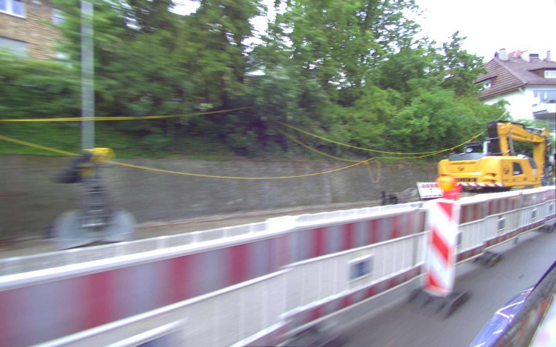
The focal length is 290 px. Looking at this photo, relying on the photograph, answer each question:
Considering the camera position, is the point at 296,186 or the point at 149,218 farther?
the point at 296,186

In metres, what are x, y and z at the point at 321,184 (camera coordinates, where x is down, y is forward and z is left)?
(0.63, 13.63, -2.26)

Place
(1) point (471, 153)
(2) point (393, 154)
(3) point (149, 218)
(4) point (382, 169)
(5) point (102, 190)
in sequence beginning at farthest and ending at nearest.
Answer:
1. (2) point (393, 154)
2. (4) point (382, 169)
3. (1) point (471, 153)
4. (3) point (149, 218)
5. (5) point (102, 190)

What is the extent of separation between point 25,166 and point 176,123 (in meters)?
4.39

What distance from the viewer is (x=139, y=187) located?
8.92 m

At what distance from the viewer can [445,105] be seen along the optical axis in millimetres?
18596

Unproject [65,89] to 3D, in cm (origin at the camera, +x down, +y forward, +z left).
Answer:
(-242, 899, 652)

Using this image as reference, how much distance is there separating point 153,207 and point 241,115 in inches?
190

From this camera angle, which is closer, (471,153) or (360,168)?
(471,153)

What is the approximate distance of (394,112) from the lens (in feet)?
60.5

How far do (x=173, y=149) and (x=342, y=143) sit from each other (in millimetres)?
8460

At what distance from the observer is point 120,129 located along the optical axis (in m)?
9.15

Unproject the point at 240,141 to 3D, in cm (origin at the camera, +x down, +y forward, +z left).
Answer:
(-107, 1127, 134)

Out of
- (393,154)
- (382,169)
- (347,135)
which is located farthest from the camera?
(393,154)

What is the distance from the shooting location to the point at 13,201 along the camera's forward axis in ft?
20.6

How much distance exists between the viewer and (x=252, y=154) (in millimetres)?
12113

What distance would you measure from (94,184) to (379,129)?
42.8 ft

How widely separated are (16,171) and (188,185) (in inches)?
176

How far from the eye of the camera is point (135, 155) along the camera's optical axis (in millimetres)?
9193

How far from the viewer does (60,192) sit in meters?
7.68

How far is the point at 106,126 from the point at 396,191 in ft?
44.0

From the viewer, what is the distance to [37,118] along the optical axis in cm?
792

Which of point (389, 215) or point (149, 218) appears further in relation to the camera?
point (389, 215)
